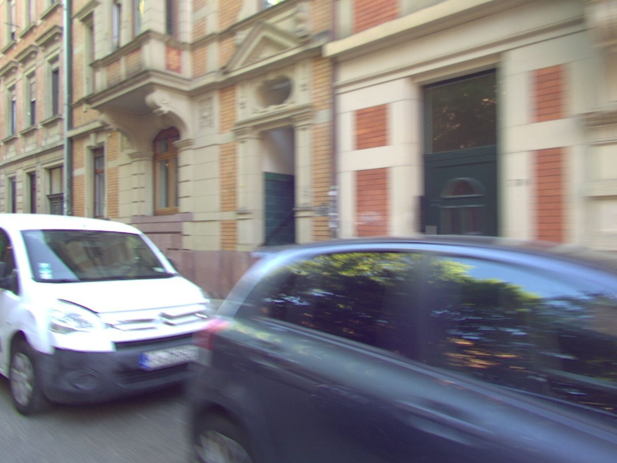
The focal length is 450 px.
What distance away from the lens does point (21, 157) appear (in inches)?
651

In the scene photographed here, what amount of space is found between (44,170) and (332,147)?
12.8 metres

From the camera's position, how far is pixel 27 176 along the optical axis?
16765 millimetres

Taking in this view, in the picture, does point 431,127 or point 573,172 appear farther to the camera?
point 431,127

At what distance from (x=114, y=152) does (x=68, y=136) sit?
2719 mm

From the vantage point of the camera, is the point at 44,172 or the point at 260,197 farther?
the point at 44,172

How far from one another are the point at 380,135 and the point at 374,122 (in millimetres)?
215

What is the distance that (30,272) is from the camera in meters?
4.09

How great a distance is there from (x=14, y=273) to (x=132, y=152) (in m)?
7.35

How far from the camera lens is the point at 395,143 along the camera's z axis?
20.9 ft

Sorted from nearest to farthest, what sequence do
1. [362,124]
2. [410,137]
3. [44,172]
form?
1. [410,137]
2. [362,124]
3. [44,172]

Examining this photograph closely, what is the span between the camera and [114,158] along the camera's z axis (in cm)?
1219

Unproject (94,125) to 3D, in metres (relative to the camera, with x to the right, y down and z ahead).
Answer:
(-6.06, -2.90, 12.52)

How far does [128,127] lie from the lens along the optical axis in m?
10.9

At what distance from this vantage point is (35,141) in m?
16.0

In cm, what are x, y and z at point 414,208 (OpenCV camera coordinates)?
(148, -32, 626)

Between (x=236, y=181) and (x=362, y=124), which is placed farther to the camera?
(x=236, y=181)

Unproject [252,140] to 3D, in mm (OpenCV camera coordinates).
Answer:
(-1067, -1699, 8502)

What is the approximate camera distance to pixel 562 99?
16.5 ft

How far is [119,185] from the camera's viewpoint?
38.5ft

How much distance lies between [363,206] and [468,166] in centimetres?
160

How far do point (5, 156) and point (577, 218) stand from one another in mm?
20744

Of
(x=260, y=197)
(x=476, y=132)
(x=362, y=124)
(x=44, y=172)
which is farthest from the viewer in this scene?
(x=44, y=172)
